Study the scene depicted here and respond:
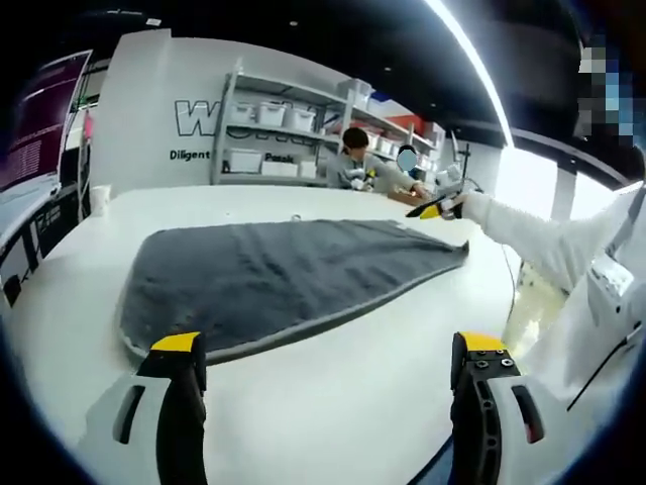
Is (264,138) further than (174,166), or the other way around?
(264,138)

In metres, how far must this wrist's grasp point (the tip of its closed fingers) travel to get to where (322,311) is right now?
0.098

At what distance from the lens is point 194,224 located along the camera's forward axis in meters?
0.413

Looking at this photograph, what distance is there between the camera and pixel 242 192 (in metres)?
0.855

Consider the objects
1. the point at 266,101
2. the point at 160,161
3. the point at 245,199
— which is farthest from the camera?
the point at 266,101

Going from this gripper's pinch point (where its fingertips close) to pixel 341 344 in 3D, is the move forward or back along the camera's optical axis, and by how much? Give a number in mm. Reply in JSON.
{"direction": "forward", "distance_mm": 62}

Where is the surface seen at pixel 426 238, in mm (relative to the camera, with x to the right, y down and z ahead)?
(284, -9, 567)

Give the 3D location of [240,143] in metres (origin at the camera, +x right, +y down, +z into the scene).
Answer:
(-1.110, -1.254, 2.378)

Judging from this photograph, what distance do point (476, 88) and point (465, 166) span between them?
215.3 cm

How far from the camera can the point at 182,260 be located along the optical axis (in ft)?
0.852

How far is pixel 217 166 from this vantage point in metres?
1.824

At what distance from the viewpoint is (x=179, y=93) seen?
62.57 inches

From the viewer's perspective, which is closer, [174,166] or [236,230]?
[236,230]

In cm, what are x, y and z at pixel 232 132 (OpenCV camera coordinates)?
(-118.7, -136.6, 224.3)

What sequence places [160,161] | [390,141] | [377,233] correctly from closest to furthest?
1. [377,233]
2. [160,161]
3. [390,141]

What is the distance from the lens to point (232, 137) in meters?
2.280

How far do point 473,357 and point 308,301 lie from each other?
0.607 feet

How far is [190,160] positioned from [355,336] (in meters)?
2.735

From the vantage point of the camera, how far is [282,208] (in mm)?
664

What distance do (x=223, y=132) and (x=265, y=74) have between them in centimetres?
127.0

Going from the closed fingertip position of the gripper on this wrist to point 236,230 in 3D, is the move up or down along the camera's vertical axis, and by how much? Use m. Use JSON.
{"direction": "up", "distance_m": 0.073}

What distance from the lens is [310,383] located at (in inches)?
5.47

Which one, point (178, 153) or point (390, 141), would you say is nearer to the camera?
point (178, 153)

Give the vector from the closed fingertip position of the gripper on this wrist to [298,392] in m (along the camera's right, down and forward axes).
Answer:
(-0.019, 0.061, 0.005)

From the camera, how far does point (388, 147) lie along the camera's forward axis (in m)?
3.072

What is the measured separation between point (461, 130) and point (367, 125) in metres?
3.077

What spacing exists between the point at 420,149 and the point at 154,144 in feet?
16.998
